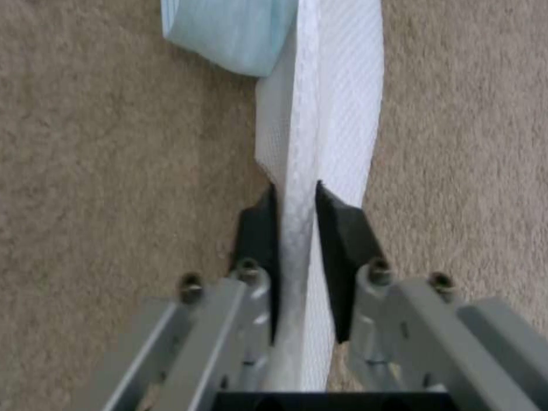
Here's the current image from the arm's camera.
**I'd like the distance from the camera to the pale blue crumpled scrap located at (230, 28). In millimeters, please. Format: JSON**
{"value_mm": 121}

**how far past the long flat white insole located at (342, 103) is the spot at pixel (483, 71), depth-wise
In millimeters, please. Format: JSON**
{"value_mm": 58}

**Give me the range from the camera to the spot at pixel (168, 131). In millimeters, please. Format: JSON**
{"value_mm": 130}

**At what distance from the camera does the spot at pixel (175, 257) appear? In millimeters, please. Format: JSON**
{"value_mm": 127}

